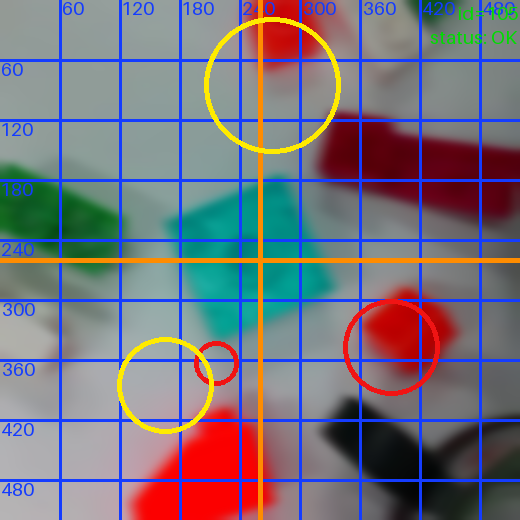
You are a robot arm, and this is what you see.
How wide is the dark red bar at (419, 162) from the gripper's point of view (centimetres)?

About 1.7 centimetres, judging by the image.

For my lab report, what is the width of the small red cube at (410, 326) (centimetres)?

Close to 1.7 centimetres.

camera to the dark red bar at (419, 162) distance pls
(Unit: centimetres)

Roughly 20.4 centimetres from the viewpoint.

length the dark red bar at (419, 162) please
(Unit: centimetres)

About 4.8 centimetres, I think.

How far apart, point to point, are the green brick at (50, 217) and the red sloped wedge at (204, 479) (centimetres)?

Best guess: 7.0 centimetres.

